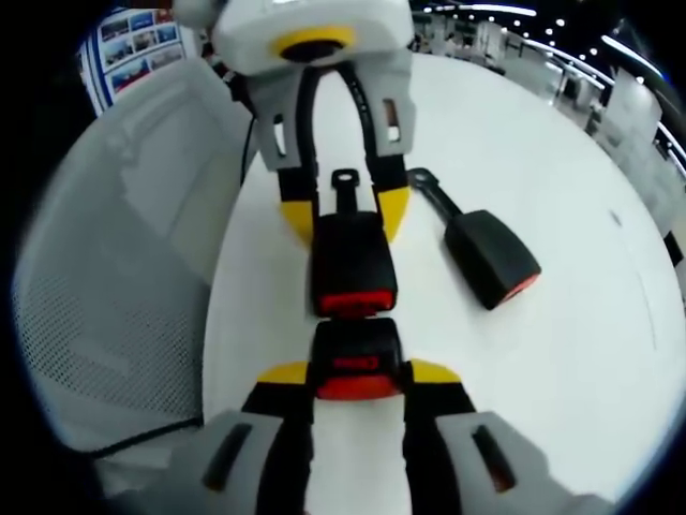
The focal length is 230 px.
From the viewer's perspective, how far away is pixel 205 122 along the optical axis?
0.224m

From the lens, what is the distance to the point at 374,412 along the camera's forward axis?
0.116 m

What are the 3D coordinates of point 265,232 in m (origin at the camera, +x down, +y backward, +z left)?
(-0.027, -0.193, 0.076)

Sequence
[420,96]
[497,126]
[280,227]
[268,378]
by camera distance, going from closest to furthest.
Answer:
1. [268,378]
2. [280,227]
3. [497,126]
4. [420,96]

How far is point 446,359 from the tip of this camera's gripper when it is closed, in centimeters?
5.9

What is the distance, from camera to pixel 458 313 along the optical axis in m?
0.145

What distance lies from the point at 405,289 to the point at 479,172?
18.5 cm

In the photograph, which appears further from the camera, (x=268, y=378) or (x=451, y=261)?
(x=451, y=261)

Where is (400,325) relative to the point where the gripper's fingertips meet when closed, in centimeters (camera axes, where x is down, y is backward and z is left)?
(-2.0, -1.9, -2.9)

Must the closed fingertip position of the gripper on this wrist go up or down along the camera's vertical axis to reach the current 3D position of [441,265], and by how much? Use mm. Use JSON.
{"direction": "up", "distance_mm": 59}

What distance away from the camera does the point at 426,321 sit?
14.4 cm

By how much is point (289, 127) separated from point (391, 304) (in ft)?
0.393

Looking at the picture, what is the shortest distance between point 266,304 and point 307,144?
0.114 meters

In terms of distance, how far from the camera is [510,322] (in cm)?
13.6

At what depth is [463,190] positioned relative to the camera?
208 millimetres

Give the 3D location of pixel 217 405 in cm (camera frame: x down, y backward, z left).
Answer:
(10.2, -11.7, 9.5)

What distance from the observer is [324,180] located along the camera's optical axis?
0.738 feet

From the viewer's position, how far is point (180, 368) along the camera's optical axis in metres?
0.123

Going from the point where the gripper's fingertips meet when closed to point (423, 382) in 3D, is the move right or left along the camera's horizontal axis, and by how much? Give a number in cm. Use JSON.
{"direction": "right", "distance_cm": 2.8}

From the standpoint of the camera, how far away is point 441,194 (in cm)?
19.7

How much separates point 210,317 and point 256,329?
0.045 metres

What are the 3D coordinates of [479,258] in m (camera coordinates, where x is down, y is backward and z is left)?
(-0.003, -0.139, -0.090)

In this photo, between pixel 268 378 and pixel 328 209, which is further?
pixel 328 209

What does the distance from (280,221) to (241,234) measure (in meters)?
0.039

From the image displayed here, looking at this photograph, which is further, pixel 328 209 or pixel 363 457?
pixel 328 209

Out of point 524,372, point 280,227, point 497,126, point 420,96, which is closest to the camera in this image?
point 524,372

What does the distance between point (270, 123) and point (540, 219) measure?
0.273 metres
